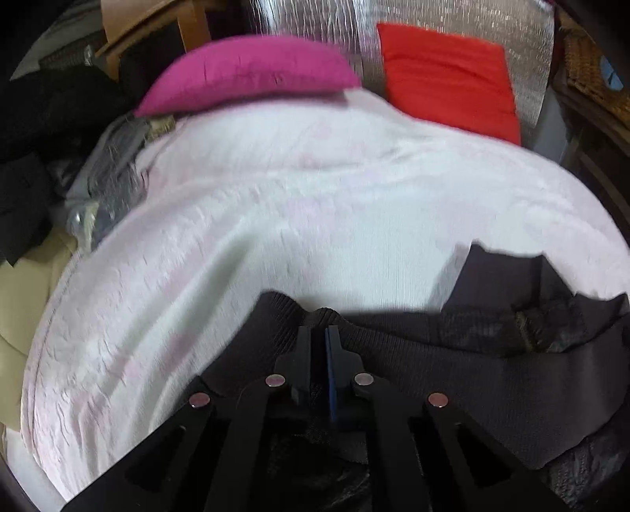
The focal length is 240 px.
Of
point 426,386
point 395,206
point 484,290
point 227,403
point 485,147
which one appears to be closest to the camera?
point 227,403

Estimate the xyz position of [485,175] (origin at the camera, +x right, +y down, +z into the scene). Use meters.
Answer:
(0.313, -0.167, 0.333)

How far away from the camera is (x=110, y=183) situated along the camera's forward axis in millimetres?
330

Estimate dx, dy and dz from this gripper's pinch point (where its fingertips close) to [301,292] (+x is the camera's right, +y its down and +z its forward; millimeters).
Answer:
(-9, -12, 96)

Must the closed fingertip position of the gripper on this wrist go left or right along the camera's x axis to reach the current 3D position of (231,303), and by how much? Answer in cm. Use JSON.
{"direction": "left", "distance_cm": 7.6}

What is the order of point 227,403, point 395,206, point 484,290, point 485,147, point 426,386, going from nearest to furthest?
point 227,403, point 426,386, point 484,290, point 395,206, point 485,147

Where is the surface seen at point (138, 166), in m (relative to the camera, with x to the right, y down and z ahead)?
(-0.355, -0.208, 0.374)

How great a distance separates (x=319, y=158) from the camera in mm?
359

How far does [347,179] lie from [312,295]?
203mm

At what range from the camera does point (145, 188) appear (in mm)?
391

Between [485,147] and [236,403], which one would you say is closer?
[236,403]

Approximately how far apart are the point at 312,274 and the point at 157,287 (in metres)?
0.18

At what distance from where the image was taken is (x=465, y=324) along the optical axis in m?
0.16

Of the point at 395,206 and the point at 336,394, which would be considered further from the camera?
the point at 395,206

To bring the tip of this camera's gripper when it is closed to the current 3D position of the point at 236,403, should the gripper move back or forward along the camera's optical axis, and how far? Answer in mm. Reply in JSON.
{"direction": "back", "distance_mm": 60}

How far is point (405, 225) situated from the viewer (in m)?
0.27

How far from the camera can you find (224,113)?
364 mm

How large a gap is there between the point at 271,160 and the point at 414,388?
0.37 meters

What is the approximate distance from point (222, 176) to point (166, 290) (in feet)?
0.77

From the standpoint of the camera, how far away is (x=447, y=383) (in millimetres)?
132

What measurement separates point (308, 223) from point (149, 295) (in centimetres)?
21.2

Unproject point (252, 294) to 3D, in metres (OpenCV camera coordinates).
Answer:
(-0.056, 0.025, 0.226)

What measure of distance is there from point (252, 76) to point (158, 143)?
0.24m

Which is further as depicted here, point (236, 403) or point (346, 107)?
point (346, 107)

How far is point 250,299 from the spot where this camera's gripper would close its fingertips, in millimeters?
108

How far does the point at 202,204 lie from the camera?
0.34m

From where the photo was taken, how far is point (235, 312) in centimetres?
21.4
